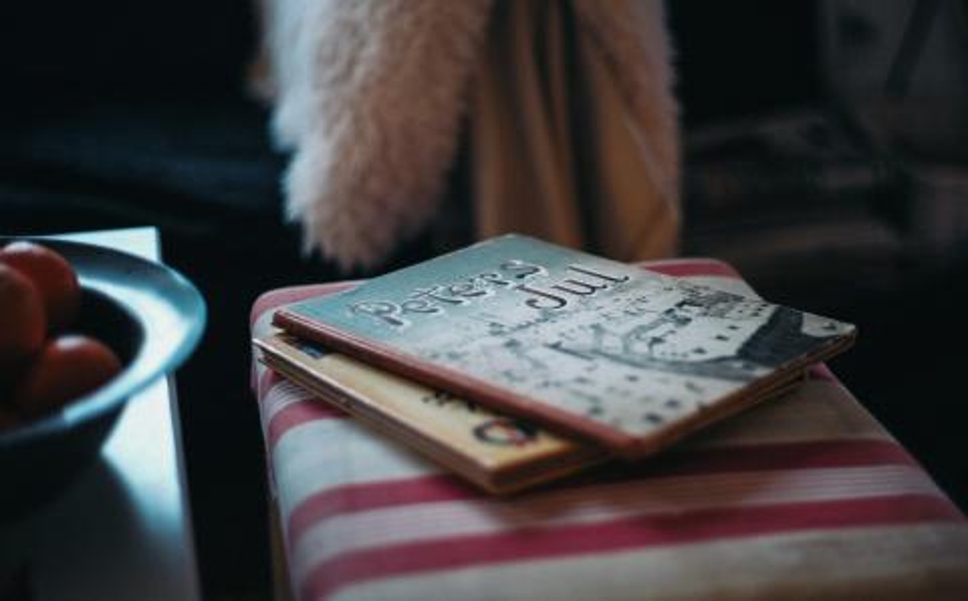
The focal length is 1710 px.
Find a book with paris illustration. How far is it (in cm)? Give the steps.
Location: (573, 341)
Edge pixels: (275, 313), (848, 345)
Apparent size = √((848 − 275)² + (345 − 313)²) = 574 px
Physical size ≈ 34.4 cm
Distance from the camera = focal length × physical size ÷ apparent size = 1710 × 34.4 ÷ 574 = 102.5 cm
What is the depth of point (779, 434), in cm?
98.5
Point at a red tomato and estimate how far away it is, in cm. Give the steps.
Location: (65, 374)
Edge pixels: (15, 402), (109, 349)
Apparent size = √((109 − 15)² + (402 − 349)²) = 108 px
Physical size ≈ 5.9 cm
Distance from the camera = focal length × physical size ÷ apparent size = 1710 × 5.9 ÷ 108 = 93.4 cm
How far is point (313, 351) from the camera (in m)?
1.058
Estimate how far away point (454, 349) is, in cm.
101.4
